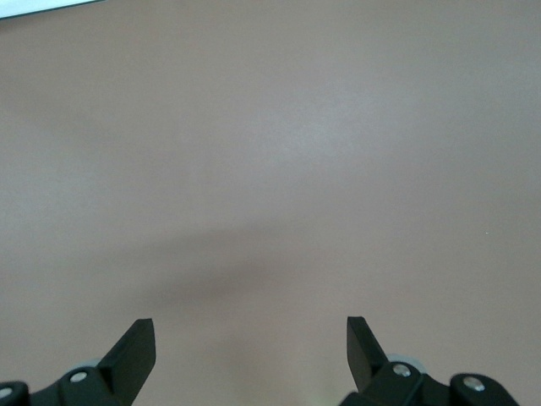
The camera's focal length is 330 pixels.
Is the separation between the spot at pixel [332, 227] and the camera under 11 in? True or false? False
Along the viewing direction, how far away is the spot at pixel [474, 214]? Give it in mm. 655 mm
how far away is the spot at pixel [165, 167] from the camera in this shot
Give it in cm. 65.7 cm
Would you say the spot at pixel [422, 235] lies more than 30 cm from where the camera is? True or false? True
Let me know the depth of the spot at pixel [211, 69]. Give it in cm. 63.4 cm
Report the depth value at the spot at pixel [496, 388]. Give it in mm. 93 mm
